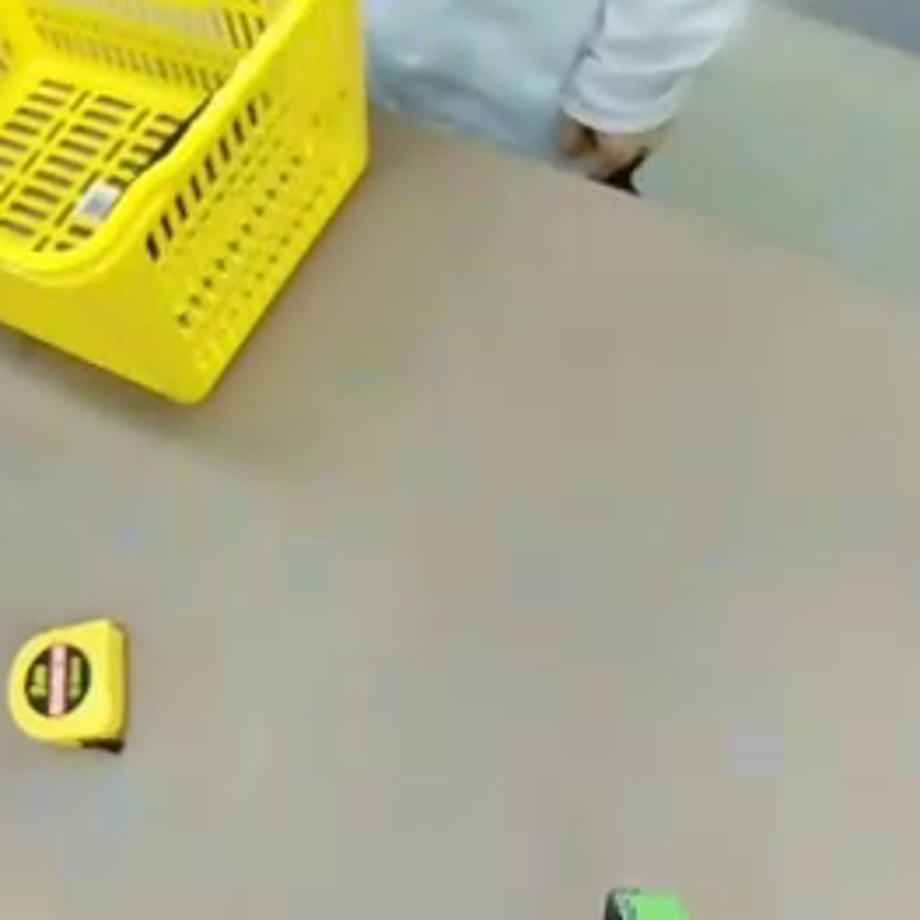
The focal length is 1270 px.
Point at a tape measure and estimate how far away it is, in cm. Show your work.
Position in the image: (64, 687)
Opposite edges: (66, 627), (66, 743)
Size in the image = 743 - 627 = 116 px
Actual size: about 5.9 cm
Distance from the camera = focal length * actual size / size in the image = 1270 * 5.9 / 116 = 64.6 cm
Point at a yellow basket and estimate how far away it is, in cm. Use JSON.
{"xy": [50, 68], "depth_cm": 83.1}
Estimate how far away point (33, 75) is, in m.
0.832
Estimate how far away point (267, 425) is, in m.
0.680
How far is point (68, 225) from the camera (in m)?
0.770
